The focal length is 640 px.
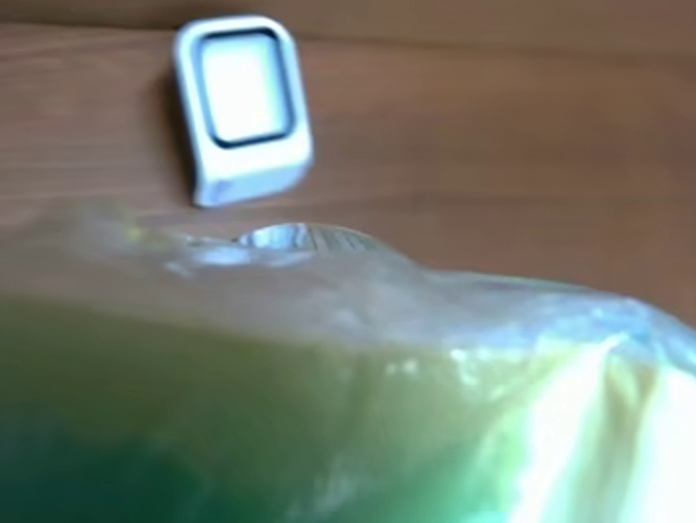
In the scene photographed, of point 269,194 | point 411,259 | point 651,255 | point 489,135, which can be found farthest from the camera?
point 651,255

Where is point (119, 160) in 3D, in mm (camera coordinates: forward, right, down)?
(493, -180, -79)

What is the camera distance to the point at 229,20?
45.8cm

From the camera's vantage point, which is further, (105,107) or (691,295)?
(691,295)

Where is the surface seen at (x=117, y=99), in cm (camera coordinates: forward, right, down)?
(50.4, -18.6, -13.1)

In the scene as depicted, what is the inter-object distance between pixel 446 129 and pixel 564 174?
0.147 meters

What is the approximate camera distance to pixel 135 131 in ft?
1.654

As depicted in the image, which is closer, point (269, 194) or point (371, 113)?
point (269, 194)

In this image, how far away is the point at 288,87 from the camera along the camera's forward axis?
48.3 centimetres

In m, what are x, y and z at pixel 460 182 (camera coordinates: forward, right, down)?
(0.627, 0.109, -0.077)

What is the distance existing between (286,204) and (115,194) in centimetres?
14.1

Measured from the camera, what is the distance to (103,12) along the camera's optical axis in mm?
506

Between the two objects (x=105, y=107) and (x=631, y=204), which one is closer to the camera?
(x=105, y=107)

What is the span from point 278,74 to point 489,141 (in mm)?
266

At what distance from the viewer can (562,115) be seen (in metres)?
0.710

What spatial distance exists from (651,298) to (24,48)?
2.117 ft

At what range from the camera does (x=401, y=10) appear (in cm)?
58.5

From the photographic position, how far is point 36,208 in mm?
458

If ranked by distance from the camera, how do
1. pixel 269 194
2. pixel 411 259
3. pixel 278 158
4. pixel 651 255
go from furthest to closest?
pixel 651 255, pixel 411 259, pixel 269 194, pixel 278 158

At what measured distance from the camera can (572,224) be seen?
674mm

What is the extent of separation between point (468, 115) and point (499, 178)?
72 millimetres

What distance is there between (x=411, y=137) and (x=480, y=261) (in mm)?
135

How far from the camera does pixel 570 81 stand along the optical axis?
0.727 m
